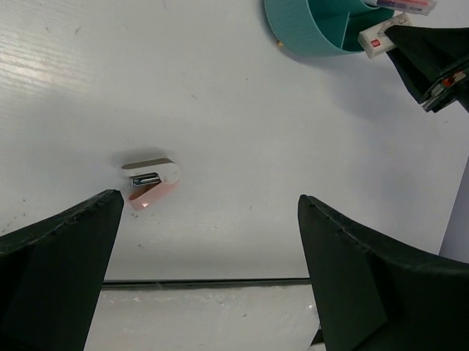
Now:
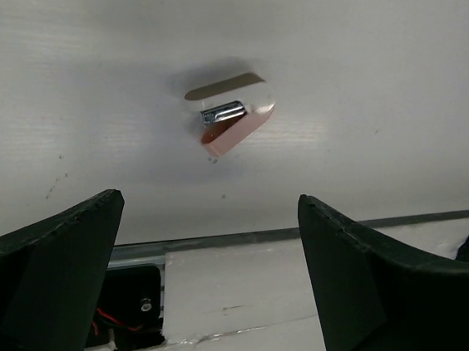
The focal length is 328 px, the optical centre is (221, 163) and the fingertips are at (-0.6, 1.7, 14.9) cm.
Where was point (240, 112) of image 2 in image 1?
[156, 181]
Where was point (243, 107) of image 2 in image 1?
[159, 178]
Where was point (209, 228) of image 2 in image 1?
[125, 273]
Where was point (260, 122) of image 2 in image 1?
[169, 189]
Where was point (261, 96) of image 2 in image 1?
[171, 172]
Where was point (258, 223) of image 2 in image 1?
[163, 272]
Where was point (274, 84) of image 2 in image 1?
[181, 167]
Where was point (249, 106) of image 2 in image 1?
[162, 177]
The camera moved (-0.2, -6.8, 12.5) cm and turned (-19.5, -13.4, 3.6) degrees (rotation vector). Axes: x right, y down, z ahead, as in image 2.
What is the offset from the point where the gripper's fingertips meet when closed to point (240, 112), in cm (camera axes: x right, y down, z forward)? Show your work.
Same point in image 1: (156, 181)
Lens distortion: small
With the camera's turn undone = (156, 181) rotated by (19.5, 13.4, -3.6) degrees = (231, 69)
Shift in y = 69 - 112 = -43 px
Pixels from centre = 69 - 163 = -94 px
Depth = (focal length × move down - pixels from centre × move ahead) / shift = (328 × (-6.8) - (-94) × 12.5) / (-43) = (-2230.4 - (-1175)) / (-43) = -1055.4 / (-43) = 24.5 cm
Right of the camera = (x - centre x) × depth / focal length = (240 - 221) × 24.5 / 328 = 1.4 cm
Down from the camera = (y - centre y) × depth / focal length = (112 - 163) × 24.5 / 328 = -3.8 cm
Offset = (right, down, depth) - fingertips = (1.4, -3.8, 24.5) - (-0.6, 1.7, 14.9) = (2.0, -5.5, 9.6) cm
If I closed now, would that point be between the fingertips? no
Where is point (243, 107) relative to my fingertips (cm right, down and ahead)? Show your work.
Same point in image 1: (159, 178)
Lens distortion: small
With the camera's turn undone = (159, 178) rotated by (19.5, 13.4, -3.6) degrees = (234, 65)
Shift in y = 65 - 107 = -42 px
Pixels from centre = 65 - 163 = -98 px
Depth = (focal length × move down - pixels from centre × move ahead) / shift = (328 × (-6.8) - (-98) × 12.5) / (-42) = (-2230.4 - (-1225)) / (-42) = -1005.4 / (-42) = 23.9 cm
Right of the camera = (x - centre x) × depth / focal length = (243 - 221) × 23.9 / 328 = 1.6 cm
Down from the camera = (y - centre y) × depth / focal length = (107 - 163) × 23.9 / 328 = -4.1 cm
Offset = (right, down, depth) - fingertips = (1.6, -4.1, 23.9) - (-0.6, 1.7, 14.9) = (2.2, -5.8, 9.0) cm
If I closed now, would that point be between the fingertips? no
